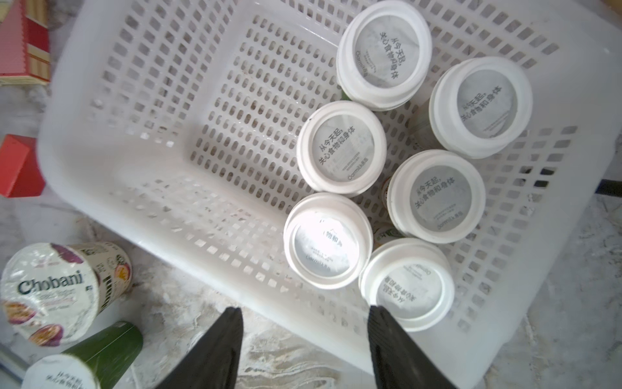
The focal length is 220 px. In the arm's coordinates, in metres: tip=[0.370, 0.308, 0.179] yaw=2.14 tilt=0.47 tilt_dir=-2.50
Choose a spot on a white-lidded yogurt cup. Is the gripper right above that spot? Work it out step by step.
White-lidded yogurt cup: pixel (327, 235)
Going straight down, the gripper lands at: (310, 262)
Gap right in the image: about 0.013 m
Gap up in the image: about 0.022 m
Image right, in the arm's axes = (cos(yaw), sin(yaw)) = (cos(2.14), sin(2.14)) = (-0.539, 0.842)
Image up, in the arm's axes = (-sin(yaw), cos(yaw)) = (-0.842, -0.539)
Move = gap right * image right + gap up * image up = 0.013 * (-0.539, 0.842) + 0.022 * (-0.842, -0.539) = (-0.026, -0.001) m
Target = tip + move = (0.370, 0.308) + (-0.026, -0.001) = (0.344, 0.307) m
Distance to move = sqrt((-0.026)^2 + (-0.001)^2) = 0.026 m
Lined up (within 0.02 m)? 0.026 >= 0.02, so no
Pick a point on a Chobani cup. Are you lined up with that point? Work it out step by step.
Chobani cup: pixel (61, 284)
Going straight down, the gripper lands at: (310, 262)
Gap right in the image: about -0.241 m
Gap up in the image: about -0.031 m
Image right, in the arm's axes = (cos(yaw), sin(yaw)) = (cos(2.14), sin(2.14)) = (-0.539, 0.842)
Image up, in the arm's axes = (-sin(yaw), cos(yaw)) = (-0.842, -0.539)
Move = gap right * image right + gap up * image up = -0.241 * (-0.539, 0.842) + (-0.031) * (-0.842, -0.539) = (0.156, -0.186) m
Target = tip + move = (0.370, 0.308) + (0.156, -0.186) = (0.526, 0.122) m
Distance to move = sqrt(0.156^2 + (-0.186)^2) = 0.243 m
Lined up (within 0.02 m)? 0.243 >= 0.02, so no
